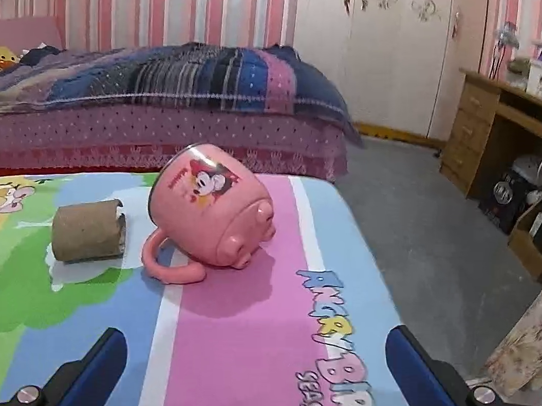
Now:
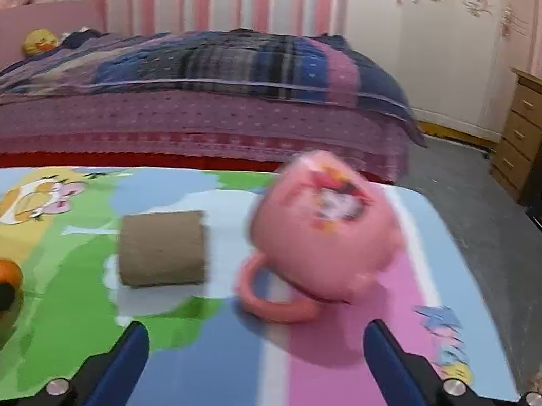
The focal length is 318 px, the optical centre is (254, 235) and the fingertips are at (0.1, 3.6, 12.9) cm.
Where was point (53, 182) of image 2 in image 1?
[9, 188]
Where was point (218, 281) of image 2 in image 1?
[132, 255]
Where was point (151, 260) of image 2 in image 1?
[77, 238]
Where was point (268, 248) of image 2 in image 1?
[163, 224]
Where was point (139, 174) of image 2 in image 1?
[78, 178]
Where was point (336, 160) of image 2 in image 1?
[217, 150]
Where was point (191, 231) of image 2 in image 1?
[108, 214]
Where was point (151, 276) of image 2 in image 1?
[77, 250]
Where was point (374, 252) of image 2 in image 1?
[244, 220]
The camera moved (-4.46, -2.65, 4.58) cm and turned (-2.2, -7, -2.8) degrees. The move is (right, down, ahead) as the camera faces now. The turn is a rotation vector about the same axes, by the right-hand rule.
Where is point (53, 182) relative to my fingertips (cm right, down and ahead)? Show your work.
Match in image 1: (9, 188)
Lens distortion: too large to triangulate
Depth ≈ 27.3 cm
Right of the camera ≈ -20.4 cm
Down from the camera ≈ -5.5 cm
From the fingertips = (right, down, depth) - fingertips = (-20.4, -5.5, 27.3) - (0.1, 3.6, 12.9) = (-20.5, -9.1, 14.4) cm
If I closed now, would that point be between the fingertips? no
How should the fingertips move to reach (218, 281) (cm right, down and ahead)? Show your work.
Match in image 1: (132, 255)
Lens distortion: too large to triangulate
Depth ≈ 20.3 cm
Right of the camera = (x - centre x) × depth / focal length = (218 - 254) × 20.3 / 318 = -2.3 cm
Down from the camera = (y - centre y) × depth / focal length = (281 - 235) × 20.3 / 318 = 2.9 cm
From the fingertips = (right, down, depth) - fingertips = (-2.3, 2.9, 20.3) - (0.1, 3.6, 12.9) = (-2.4, -0.7, 7.4) cm
If I closed now, would that point be between the fingertips? no
